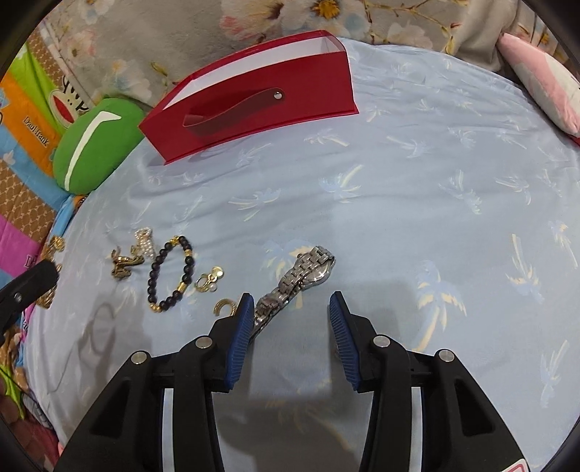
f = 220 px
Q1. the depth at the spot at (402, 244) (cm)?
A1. Roughly 13.8 cm from the viewpoint.

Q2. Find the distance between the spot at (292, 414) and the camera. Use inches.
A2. That's 3.8 in.

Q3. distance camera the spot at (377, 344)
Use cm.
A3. The depth is 7.4 cm.

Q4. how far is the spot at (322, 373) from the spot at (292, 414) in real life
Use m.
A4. Roughly 0.029 m.

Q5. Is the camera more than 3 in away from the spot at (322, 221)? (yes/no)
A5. yes

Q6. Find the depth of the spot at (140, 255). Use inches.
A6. Looks like 7.9 in.

